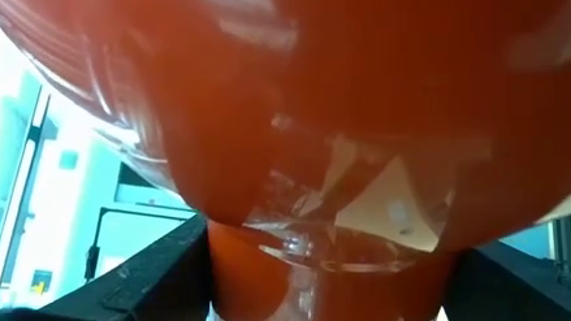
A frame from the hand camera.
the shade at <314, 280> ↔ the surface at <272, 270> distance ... 8 millimeters.
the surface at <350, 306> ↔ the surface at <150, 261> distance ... 37 millimeters.
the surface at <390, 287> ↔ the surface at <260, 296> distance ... 25 millimeters.
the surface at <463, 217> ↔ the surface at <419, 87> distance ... 24 millimeters.
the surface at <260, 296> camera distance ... 81 millimeters.
